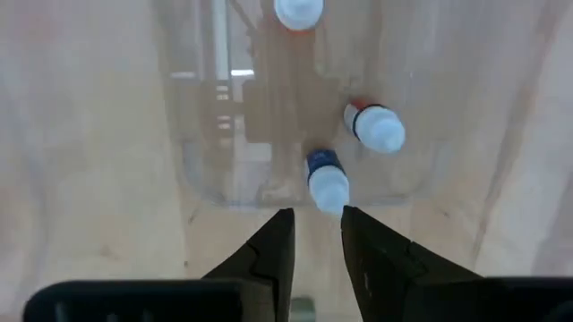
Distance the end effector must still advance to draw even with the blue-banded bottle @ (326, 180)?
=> 1.7 centimetres.
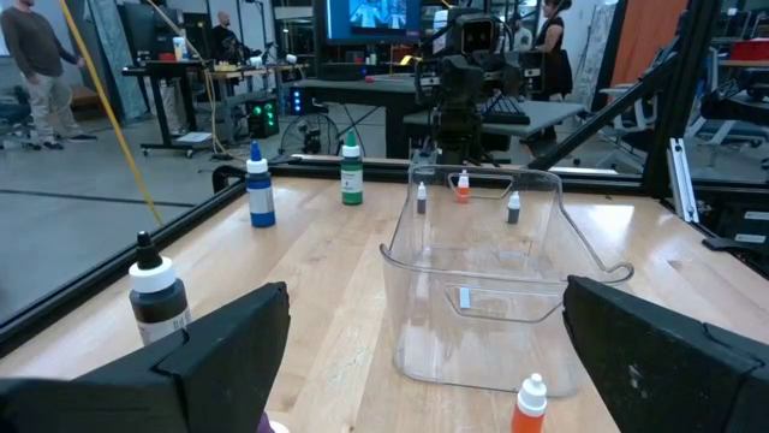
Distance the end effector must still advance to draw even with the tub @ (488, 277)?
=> 12.3 centimetres.
